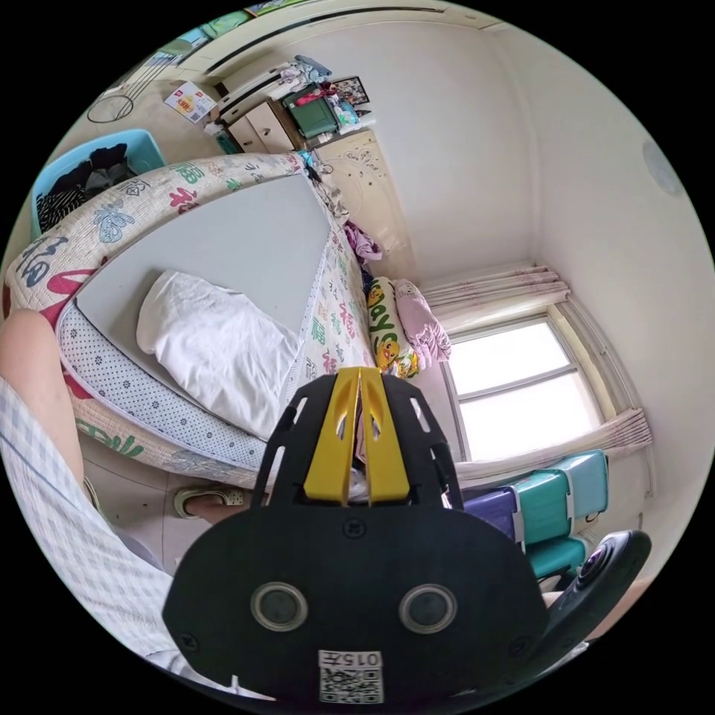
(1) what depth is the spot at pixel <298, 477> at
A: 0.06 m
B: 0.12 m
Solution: A
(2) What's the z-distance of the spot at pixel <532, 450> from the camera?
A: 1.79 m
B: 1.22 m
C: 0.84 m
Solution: B
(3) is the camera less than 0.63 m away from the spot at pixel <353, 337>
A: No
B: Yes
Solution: A
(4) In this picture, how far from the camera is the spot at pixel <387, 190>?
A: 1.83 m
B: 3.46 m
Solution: A
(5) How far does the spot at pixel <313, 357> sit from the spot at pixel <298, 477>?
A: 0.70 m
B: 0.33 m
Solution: A
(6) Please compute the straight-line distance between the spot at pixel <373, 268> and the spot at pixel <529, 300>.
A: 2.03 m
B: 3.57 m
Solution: A
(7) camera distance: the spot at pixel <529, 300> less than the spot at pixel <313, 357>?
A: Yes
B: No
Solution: B
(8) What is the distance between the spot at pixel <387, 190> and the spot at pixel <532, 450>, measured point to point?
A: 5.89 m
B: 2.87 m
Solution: B
